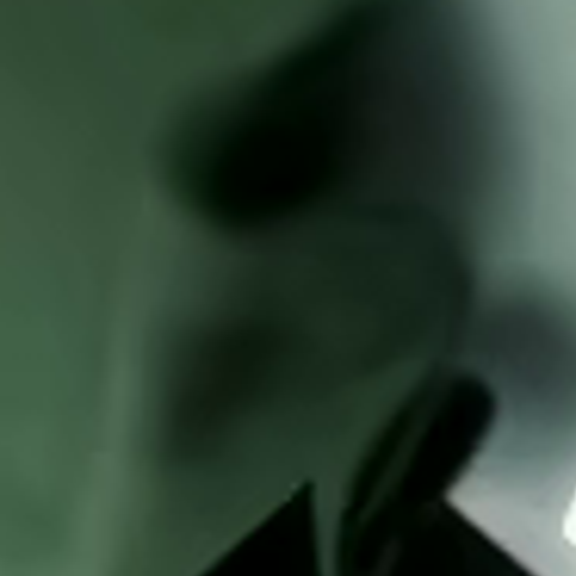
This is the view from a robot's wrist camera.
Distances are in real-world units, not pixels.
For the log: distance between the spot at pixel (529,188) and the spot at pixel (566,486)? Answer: 49 mm
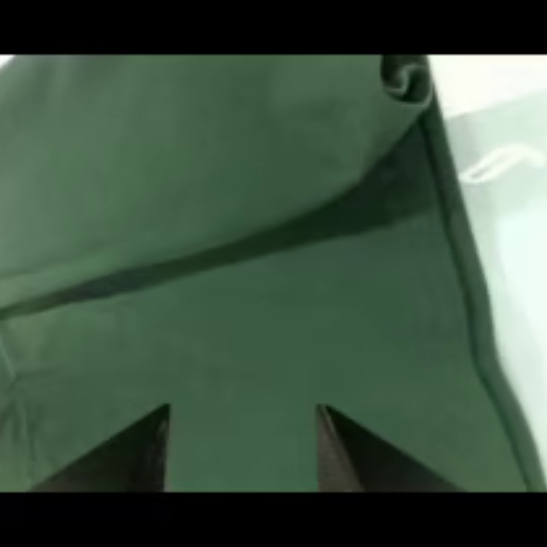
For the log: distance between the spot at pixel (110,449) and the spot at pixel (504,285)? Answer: 148 mm
